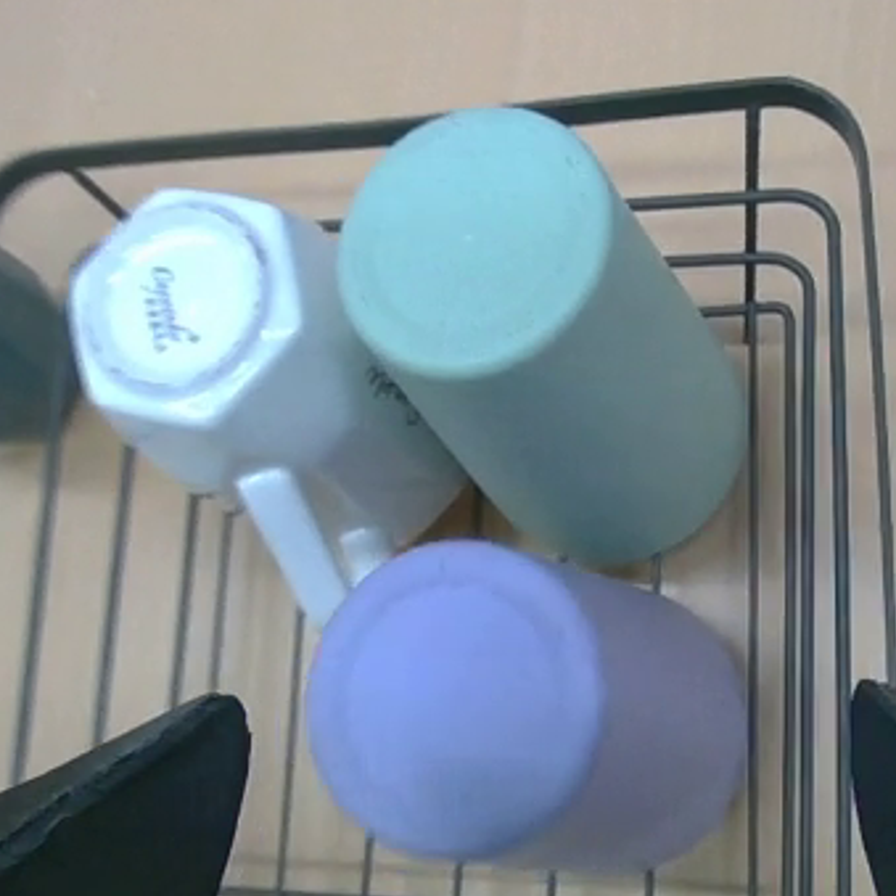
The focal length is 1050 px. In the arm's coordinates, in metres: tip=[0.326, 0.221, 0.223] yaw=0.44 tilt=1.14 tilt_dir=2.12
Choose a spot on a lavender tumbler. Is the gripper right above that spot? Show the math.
Lavender tumbler: pixel (514, 707)
Going straight down, the gripper lands at: (615, 746)
Error right in the picture ≈ -0.017 m
Error up in the picture ≈ 0.007 m
Picture right, in the arm's axes = (cos(yaw), sin(yaw)) = (cos(0.44), sin(0.44)) = (0.905, 0.426)
Picture up, in the arm's axes = (-sin(yaw), cos(yaw)) = (-0.426, 0.905)
Move = error right × picture right + error up × picture up = -0.017 × (0.905, 0.426) + 0.007 × (-0.426, 0.905) = (-0.018, -0.001) m
Target = tip + move = (0.326, 0.221) + (-0.018, -0.001) = (0.308, 0.220) m
Distance to move = √((-0.018)² + (-0.001)²) = 0.018 m
Lined up (within 0.02 m)? 0.018 < 0.02, so yes
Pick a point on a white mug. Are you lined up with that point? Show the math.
White mug: pixel (220, 355)
Going straight down, the gripper lands at: (615, 746)
Error right in the picture ≈ -0.091 m
Error up in the picture ≈ 0.093 m
Picture right, in the arm's axes = (cos(yaw), sin(yaw)) = (cos(0.44), sin(0.44)) = (0.905, 0.426)
Picture up, in the arm's axes = (-sin(yaw), cos(yaw)) = (-0.426, 0.905)
Move = error right × picture right + error up × picture up = -0.091 × (0.905, 0.426) + 0.093 × (-0.426, 0.905) = (-0.122, 0.045) m
Target = tip + move = (0.326, 0.221) + (-0.122, 0.045) = (0.204, 0.266) m
Distance to move = √((-0.122)² + 0.045²) = 0.130 m
Lined up (within 0.02 m)? 0.130 ≥ 0.02, so no
